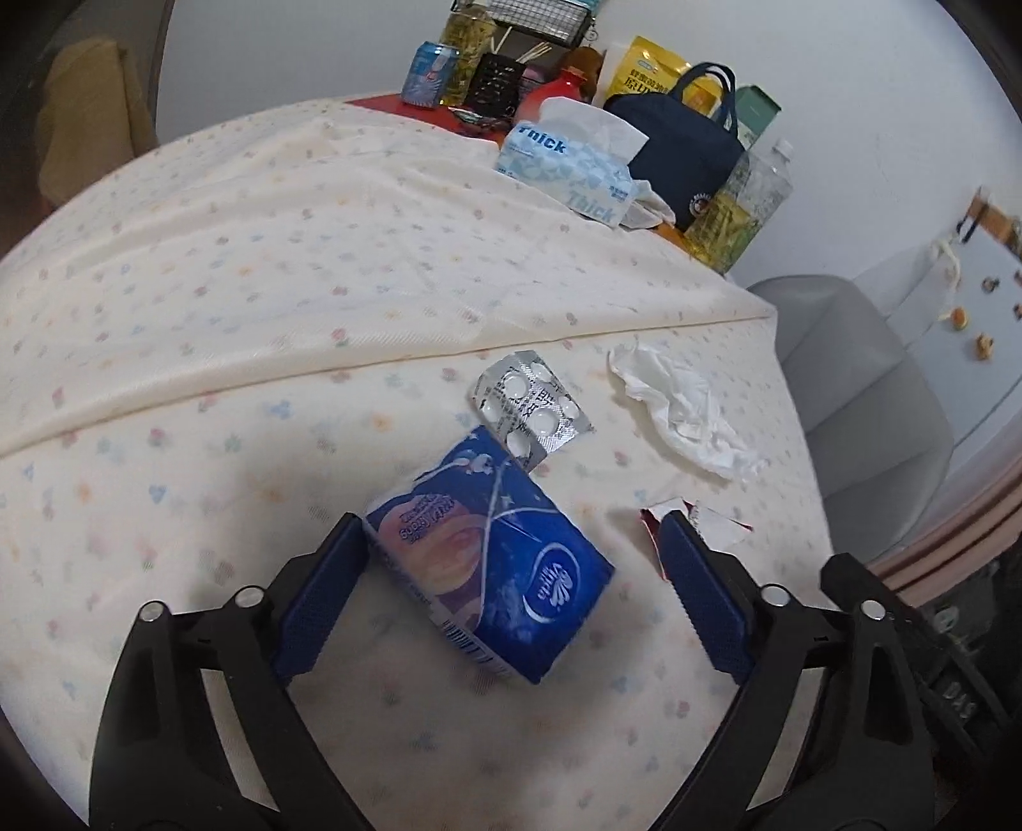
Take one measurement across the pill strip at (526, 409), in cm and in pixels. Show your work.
True size: about 4.1 cm
Endpoints: (492, 364), (557, 449)
Apparent size = sqrt((557 - 492)^2 + (449 - 364)^2) = 107 px
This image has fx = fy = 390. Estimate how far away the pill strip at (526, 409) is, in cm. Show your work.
Distance = focal length * true size / apparent size = 390 * 4.1 / 107 = 14.9 cm
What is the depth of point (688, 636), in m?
0.138
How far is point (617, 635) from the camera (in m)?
0.128
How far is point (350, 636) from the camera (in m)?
0.096
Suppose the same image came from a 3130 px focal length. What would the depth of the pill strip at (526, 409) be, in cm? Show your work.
Distance = focal length * true size / apparent size = 3130 * 4.1 / 107 = 119.9 cm
